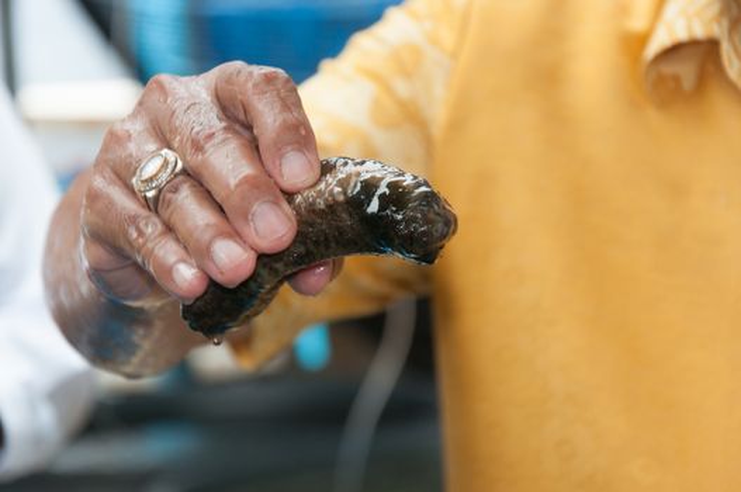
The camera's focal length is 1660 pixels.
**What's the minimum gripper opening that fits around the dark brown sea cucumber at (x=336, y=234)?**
29 mm

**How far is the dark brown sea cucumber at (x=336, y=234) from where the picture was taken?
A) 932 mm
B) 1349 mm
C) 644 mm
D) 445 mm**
C

